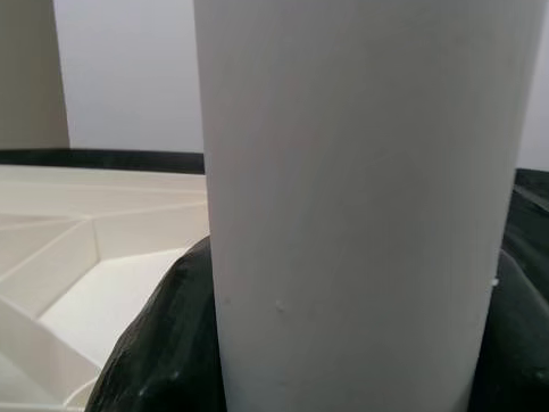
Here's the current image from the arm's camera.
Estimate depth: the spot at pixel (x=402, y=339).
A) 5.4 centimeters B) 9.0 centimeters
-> A) 5.4 centimeters
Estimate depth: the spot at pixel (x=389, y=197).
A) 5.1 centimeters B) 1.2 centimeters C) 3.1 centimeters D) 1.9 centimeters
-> A) 5.1 centimeters
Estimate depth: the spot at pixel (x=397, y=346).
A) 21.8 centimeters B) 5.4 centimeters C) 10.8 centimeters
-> B) 5.4 centimeters
